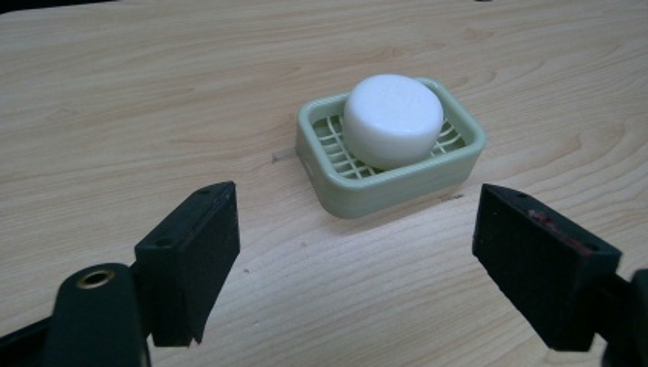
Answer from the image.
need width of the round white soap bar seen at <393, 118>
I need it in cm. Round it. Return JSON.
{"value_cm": 6}
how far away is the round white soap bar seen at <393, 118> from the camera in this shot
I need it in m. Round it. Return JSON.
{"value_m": 0.21}
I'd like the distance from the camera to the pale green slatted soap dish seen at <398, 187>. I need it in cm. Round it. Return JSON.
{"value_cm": 21}
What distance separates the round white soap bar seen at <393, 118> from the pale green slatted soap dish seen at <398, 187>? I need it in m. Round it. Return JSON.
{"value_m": 0.04}
